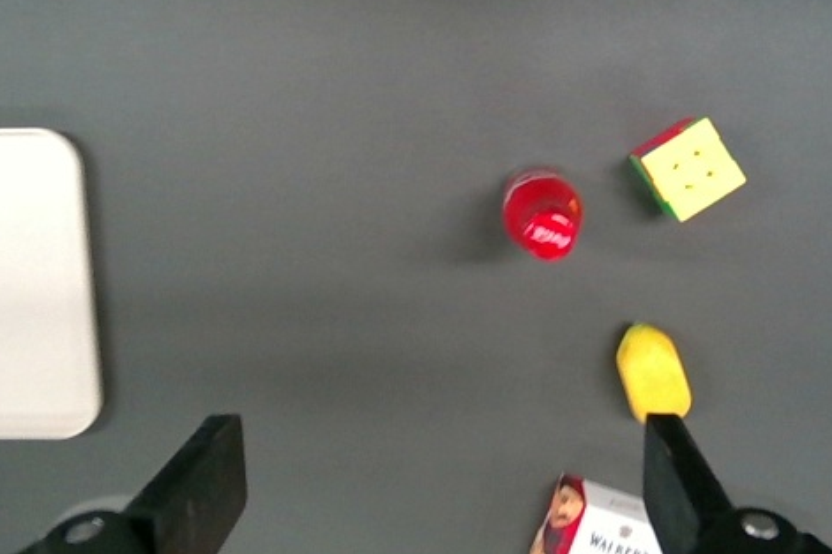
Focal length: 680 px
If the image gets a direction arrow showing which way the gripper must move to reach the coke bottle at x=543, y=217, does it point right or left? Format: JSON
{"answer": "right"}
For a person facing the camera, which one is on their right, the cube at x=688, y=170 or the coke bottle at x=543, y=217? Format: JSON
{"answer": "the coke bottle"}
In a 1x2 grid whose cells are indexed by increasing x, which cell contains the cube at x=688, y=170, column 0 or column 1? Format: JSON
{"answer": "column 1"}
